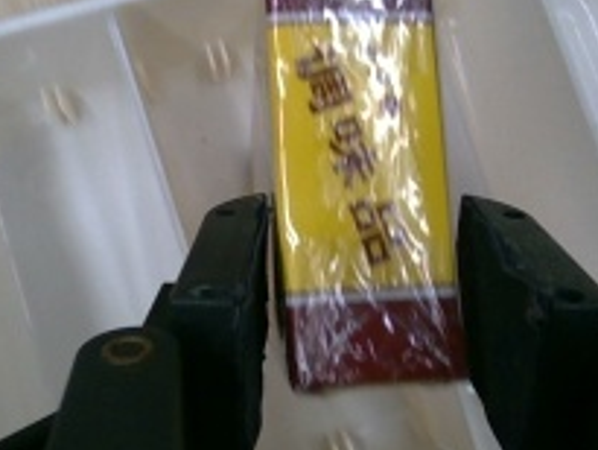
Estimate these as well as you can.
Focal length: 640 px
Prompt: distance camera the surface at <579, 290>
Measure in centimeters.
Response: About 7.3 centimeters.

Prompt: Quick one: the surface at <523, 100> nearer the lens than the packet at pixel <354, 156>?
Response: No

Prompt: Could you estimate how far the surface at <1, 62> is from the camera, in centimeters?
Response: That's 16.4 centimeters.

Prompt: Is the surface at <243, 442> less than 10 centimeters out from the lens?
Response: Yes

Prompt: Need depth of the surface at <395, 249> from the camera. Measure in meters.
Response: Around 0.091 meters.

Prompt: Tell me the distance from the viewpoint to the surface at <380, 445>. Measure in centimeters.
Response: I'd say 19.9 centimeters.

